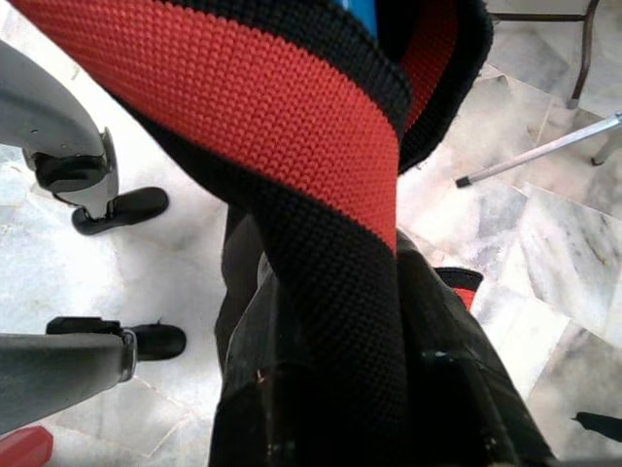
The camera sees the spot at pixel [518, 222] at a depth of 1.021 meters.
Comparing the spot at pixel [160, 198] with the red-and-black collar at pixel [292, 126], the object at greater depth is the spot at pixel [160, 198].
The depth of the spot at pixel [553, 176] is 1.072 meters.
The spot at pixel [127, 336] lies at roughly 0.493 meters from the camera.
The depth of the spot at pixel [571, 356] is 0.969 meters.
